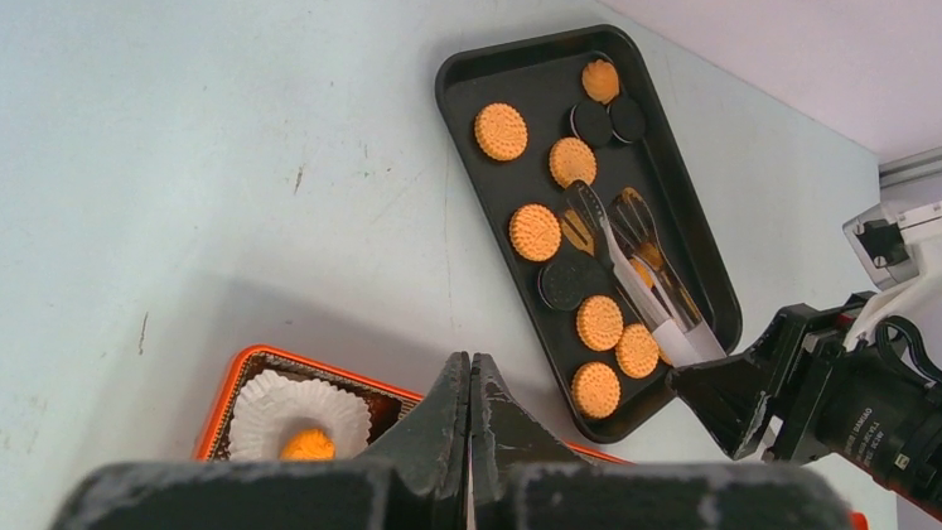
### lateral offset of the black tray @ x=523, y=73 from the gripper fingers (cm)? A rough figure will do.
Close to 4 cm right.

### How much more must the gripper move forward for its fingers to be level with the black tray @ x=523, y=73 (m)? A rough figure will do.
0.38 m in the pointing direction.

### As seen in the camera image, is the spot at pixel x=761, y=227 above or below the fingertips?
In the camera image, the spot at pixel x=761, y=227 is above the fingertips.

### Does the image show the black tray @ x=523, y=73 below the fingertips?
No.

